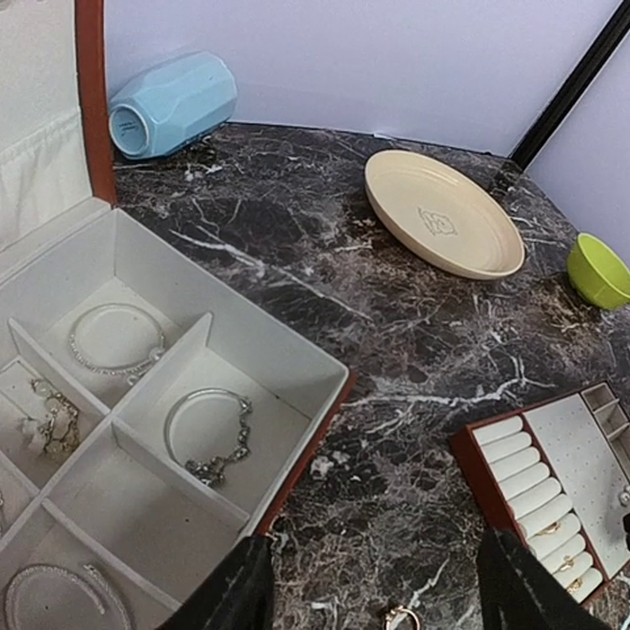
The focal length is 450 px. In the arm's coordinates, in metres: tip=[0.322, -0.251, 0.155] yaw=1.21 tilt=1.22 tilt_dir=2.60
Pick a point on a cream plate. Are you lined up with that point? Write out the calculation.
Cream plate: at (446, 219)
Where the gripper would land, going straight down: (251, 606)
Gap right in the picture ~ 0.157 m
Gap up in the picture ~ 0.395 m
Picture right, in the arm's axes = (cos(yaw), sin(yaw)) = (cos(1.21), sin(1.21)) = (0.353, 0.936)
Picture up, in the arm's axes = (-sin(yaw), cos(yaw)) = (-0.936, 0.353)
Move = gap right * picture right + gap up * picture up = 0.157 * (0.353, 0.936) + 0.395 * (-0.936, 0.353) = (-0.314, 0.286) m
Target = tip + move = (0.322, -0.251) + (-0.314, 0.286) = (0.008, 0.035) m
Length of the move = sqrt((-0.314)**2 + 0.286**2) = 0.425 m
Lined up (within 0.02 m)? 0.425 >= 0.02, so no
